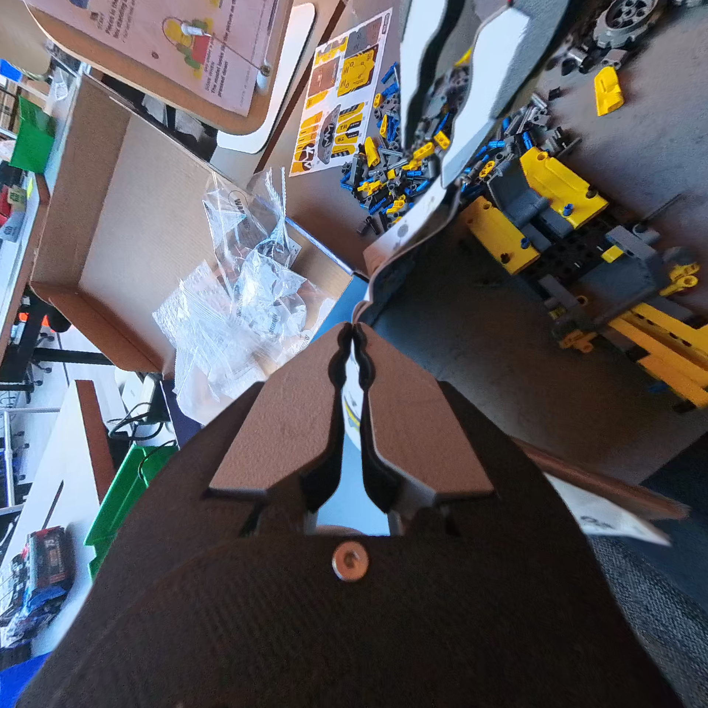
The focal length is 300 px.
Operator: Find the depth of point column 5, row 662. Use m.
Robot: 0.607
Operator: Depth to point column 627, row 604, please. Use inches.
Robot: 26.6
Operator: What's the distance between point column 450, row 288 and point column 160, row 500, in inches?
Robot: 10.9
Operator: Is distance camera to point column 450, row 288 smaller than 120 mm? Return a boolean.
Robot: False
